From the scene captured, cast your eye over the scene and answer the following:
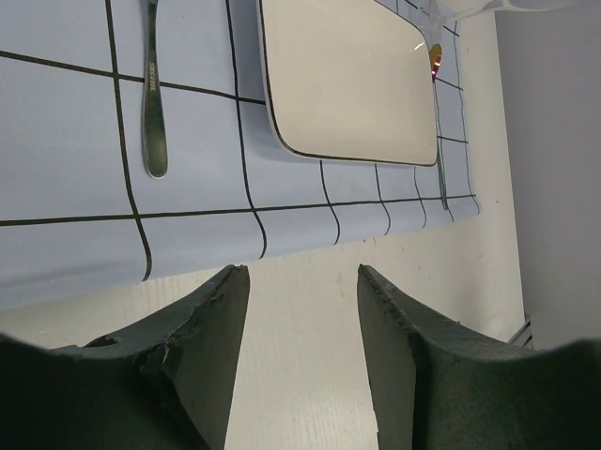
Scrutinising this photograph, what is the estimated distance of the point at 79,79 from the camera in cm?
19.2

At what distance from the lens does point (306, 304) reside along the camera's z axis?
0.302 m

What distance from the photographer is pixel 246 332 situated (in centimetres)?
25.8

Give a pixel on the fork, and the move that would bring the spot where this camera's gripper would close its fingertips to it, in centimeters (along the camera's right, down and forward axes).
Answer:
(153,103), offset (-8.8, -9.3, 6.9)

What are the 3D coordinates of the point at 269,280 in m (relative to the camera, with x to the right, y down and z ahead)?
(-0.024, 0.039, 0.276)

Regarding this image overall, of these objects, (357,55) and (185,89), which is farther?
(357,55)

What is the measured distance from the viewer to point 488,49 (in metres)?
0.664

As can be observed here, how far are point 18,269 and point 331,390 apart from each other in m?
0.247

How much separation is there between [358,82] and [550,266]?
0.615 metres

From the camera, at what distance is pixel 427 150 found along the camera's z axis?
0.409m

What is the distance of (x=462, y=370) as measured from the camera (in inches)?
1.96

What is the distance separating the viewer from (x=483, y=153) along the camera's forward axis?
608 mm

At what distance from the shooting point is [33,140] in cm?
17.6

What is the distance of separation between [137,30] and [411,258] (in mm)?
342

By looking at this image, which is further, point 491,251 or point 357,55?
point 491,251

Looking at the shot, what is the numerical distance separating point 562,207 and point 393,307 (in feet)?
2.520

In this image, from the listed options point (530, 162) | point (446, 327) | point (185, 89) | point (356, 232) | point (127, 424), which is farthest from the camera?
point (530, 162)

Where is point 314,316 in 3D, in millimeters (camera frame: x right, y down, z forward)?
(11, 73, 307)
